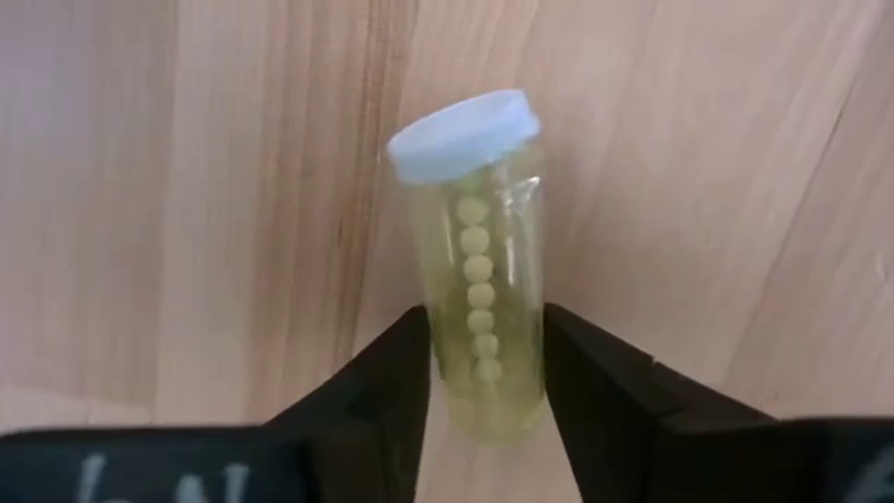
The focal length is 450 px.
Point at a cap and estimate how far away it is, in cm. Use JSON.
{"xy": [461, 139], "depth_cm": 8.7}
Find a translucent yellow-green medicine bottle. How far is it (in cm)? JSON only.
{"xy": [475, 266], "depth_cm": 9.5}
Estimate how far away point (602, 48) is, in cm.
8.8
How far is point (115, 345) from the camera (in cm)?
10.0
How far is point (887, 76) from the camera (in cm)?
9.2
